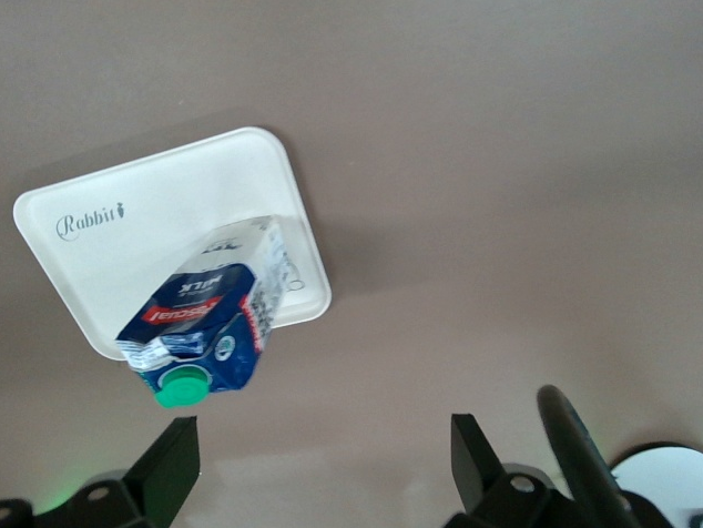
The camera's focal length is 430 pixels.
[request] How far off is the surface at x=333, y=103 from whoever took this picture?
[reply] 40.3 centimetres
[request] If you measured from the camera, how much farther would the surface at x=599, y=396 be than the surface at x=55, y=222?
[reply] 8.9 centimetres
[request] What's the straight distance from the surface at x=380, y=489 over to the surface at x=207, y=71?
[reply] 57.9 centimetres
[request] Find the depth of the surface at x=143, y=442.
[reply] 58.7 centimetres
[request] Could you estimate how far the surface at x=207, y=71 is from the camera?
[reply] 39.6 centimetres
